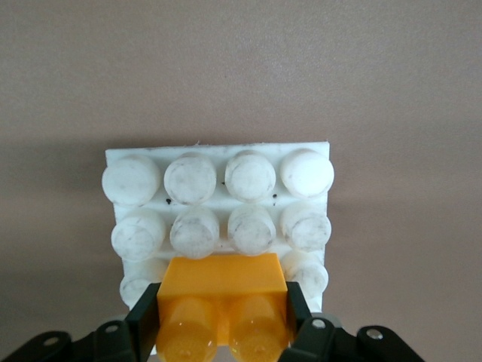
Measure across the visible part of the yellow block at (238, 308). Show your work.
Physical size ≈ 6.1 cm
Edges: (158, 308), (286, 308)
Size in the image = 286 - 158 = 128 px
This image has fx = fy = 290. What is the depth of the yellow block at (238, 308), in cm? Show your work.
Depth = focal length * physical size / size in the image = 290 * 6.1 / 128 = 13.8 cm
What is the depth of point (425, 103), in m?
0.17
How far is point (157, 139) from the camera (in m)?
0.17
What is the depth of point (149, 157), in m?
0.16
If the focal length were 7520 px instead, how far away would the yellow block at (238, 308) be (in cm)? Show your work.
Depth = focal length * physical size / size in the image = 7520 * 6.1 / 128 = 358.4 cm
